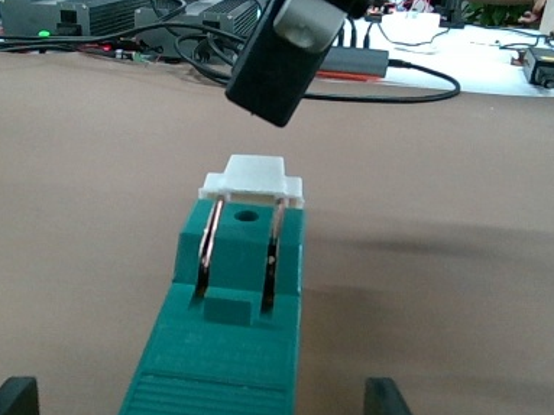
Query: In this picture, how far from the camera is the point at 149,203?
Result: 12.1 inches.
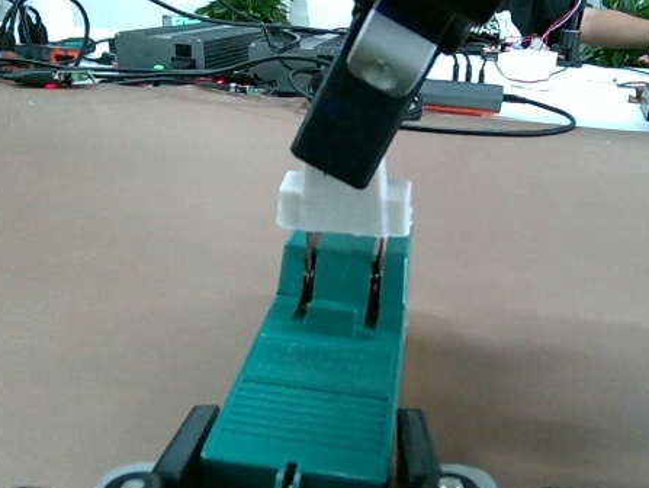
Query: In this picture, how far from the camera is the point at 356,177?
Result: 5.9 inches.
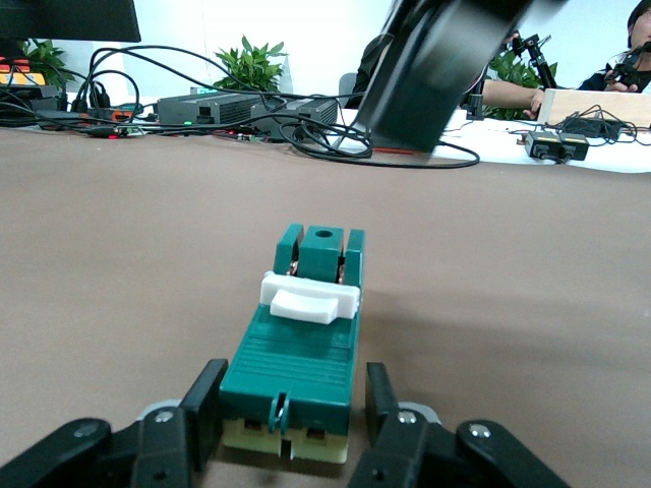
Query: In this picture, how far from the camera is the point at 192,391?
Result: 5.1 inches.
